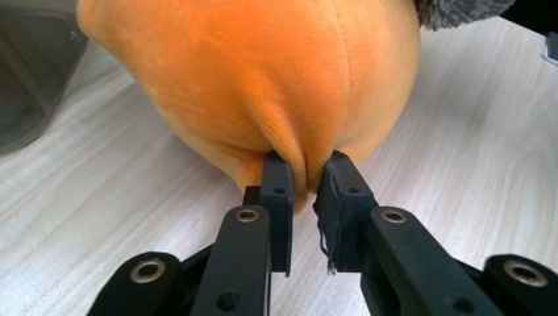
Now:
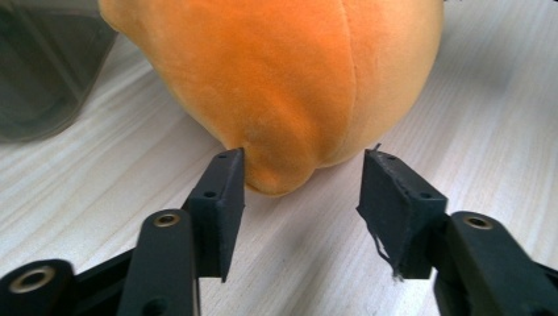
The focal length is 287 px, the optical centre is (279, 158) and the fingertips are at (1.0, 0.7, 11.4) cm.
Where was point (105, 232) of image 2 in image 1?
[77, 254]
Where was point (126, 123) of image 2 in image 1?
[100, 136]
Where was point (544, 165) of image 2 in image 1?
[501, 182]
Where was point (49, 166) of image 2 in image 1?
[14, 183]
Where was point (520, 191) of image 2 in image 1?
[479, 208]
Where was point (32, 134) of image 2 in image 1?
out of view
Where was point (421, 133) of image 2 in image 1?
[394, 151]
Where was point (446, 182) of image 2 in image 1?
[414, 200]
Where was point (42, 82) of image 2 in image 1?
[5, 94]
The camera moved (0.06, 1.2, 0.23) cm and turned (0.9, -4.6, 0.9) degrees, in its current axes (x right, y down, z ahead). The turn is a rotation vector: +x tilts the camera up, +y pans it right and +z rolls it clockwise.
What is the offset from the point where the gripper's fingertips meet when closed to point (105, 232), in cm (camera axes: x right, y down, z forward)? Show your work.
In image 1: (77, 254)
Lens distortion: small
Without the rotation = (77, 254) rotated by (-0.9, 4.6, -0.9) degrees = (110, 257)
Disparity in y = 257 - 232 = 25 px
Pixels from centre = 257 - 158 = 99 px
Depth = (focal length * move down - pixels from centre * move ahead) / disparity = (287 * 1.2 - 99 * 0.23) / 25 = (344.4 - 22.77) / 25 = 321.63 / 25 = 12.9 cm
Right of the camera = (x - centre x) * depth / focal length = (105 - 279) * 12.9 / 287 = -7.8 cm
Down from the camera = (y - centre y) * depth / focal length = (232 - 158) * 12.9 / 287 = 3.3 cm
Offset = (right, down, depth) - fingertips = (-7.8, 3.3, 12.9) - (1.0, 0.7, 11.4) = (-8.8, 2.6, 1.5) cm
Would closing now pinch that exact spot? no
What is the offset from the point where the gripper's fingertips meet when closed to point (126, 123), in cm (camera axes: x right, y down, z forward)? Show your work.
In image 1: (100, 136)
Lens distortion: small
Without the rotation = (100, 136) rotated by (-0.9, 4.6, -0.9) degrees = (130, 144)
Disparity in y = 144 - 123 = 21 px
Pixels from centre = 144 - 158 = -14 px
Depth = (focal length * move down - pixels from centre * move ahead) / disparity = (287 * 1.2 - (-14) * 0.23) / 21 = (344.4 - (-3.22)) / 21 = 347.62 / 21 = 16.6 cm
Right of the camera = (x - centre x) * depth / focal length = (126 - 279) * 16.6 / 287 = -8.8 cm
Down from the camera = (y - centre y) * depth / focal length = (123 - 158) * 16.6 / 287 = -2.0 cm
Offset = (right, down, depth) - fingertips = (-8.8, -2.0, 16.6) - (1.0, 0.7, 11.4) = (-9.8, -2.7, 5.2) cm
Would closing now pinch that exact spot? no
